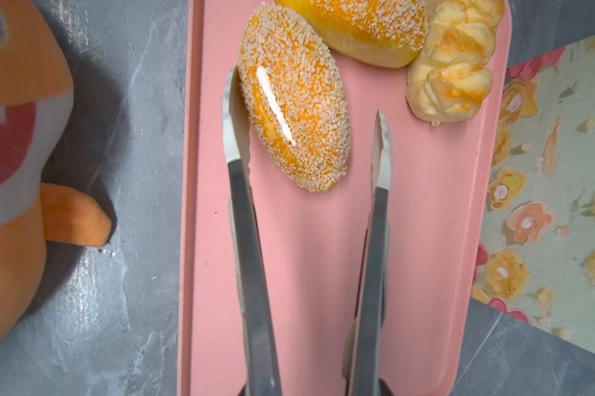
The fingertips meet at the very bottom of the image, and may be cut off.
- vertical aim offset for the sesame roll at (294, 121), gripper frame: 6.8 centimetres up.
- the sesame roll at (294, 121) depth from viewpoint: 16.2 centimetres.
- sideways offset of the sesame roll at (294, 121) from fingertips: 0.8 centimetres to the left.
